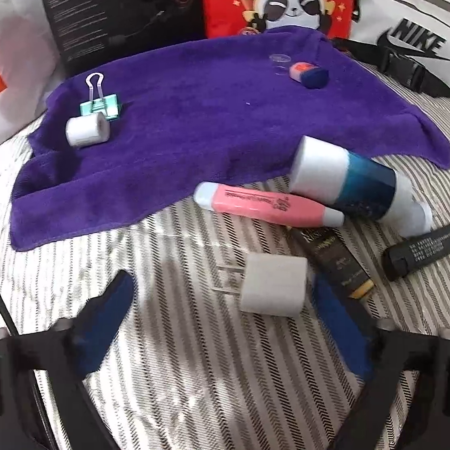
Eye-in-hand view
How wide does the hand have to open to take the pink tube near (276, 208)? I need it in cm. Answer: 1.7 centimeters
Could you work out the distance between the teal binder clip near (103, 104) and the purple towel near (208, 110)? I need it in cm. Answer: 10.9 centimeters
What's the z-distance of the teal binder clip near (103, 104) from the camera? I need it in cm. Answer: 21.5 centimeters
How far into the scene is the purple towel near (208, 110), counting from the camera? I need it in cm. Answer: 21.6 centimeters
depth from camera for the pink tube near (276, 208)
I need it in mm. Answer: 134 millimeters
